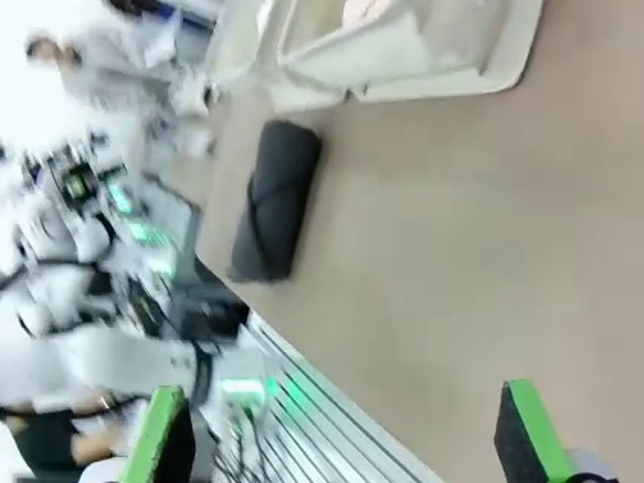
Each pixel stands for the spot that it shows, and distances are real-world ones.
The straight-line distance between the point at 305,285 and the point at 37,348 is 55.5 centimetres.
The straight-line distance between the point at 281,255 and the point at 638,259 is 48.4 centimetres.
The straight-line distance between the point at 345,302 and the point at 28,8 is 482.4 centimetres.
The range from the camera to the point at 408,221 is 52.3 centimetres.
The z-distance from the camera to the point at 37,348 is 89.5 centimetres.
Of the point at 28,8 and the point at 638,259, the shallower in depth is the point at 638,259.
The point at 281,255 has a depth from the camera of 71.5 centimetres.
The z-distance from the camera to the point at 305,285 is 69.0 centimetres.
